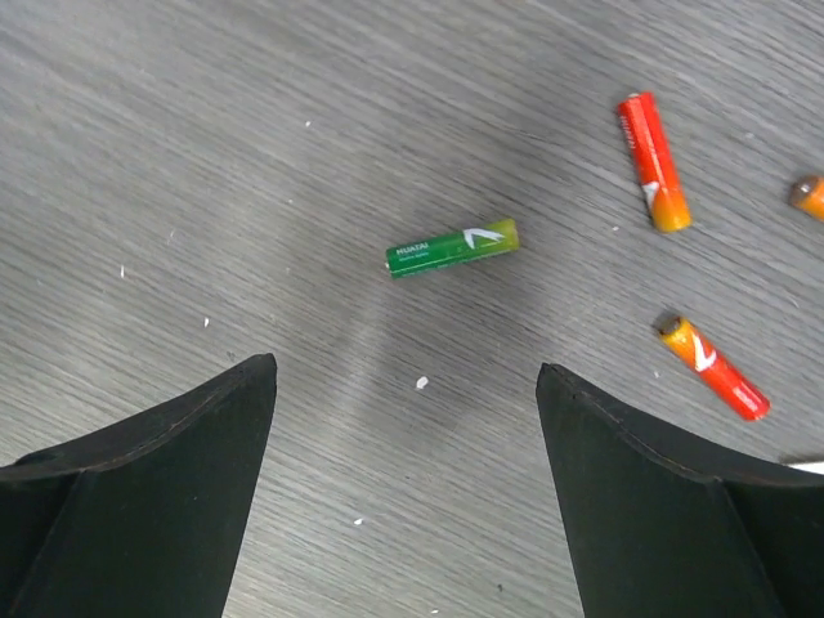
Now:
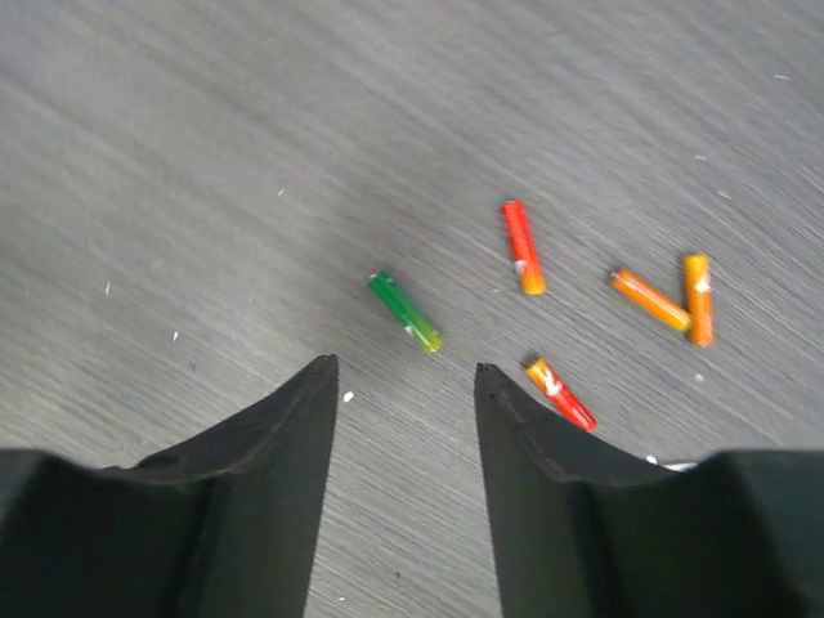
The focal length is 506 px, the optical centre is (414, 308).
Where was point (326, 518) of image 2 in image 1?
[407, 524]
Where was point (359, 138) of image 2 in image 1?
[405, 30]
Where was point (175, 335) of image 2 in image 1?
[206, 321]
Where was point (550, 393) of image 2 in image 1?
[699, 367]
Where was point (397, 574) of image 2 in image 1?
[499, 587]
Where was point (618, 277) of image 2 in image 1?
[809, 191]
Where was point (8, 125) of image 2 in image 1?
out of view
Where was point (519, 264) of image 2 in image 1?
[648, 188]
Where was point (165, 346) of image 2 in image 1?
[197, 336]
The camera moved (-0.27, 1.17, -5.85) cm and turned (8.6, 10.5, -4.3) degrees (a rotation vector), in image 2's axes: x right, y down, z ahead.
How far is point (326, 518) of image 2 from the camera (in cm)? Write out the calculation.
Same point in image 1: (407, 524)
Lens distortion: small
Without the rotation = (407, 524) rotated by (-8.6, -10.5, 4.3) degrees = (287, 622)
Parallax in y = 622 − 518 = 104 px
Pixels from centre = 622 − 308 = 314 px
Depth = (focal length × move down − pixels from centre × move ahead) / parallax = (506 × 1.17 − 314 × (-5.85)) / 104 = (592.02 − (-1836.9)) / 104 = 2428.92 / 104 = 23.4 cm
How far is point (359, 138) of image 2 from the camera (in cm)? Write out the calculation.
Same point in image 1: (405, 30)
Lens distortion: small
Without the rotation = (405, 30) rotated by (-8.6, -10.5, 4.3) degrees = (332, 115)
Parallax in x = 332 − 359 = -27 px
Pixels from centre = 332 − 414 = -82 px
Depth = (focal length × move right − pixels from centre × move ahead) / parallax = (506 × (-0.27) − (-82) × (-5.85)) / (-27) = (-136.62 − 479.7) / (-27) = -616.32 / (-27) = 22.8 cm
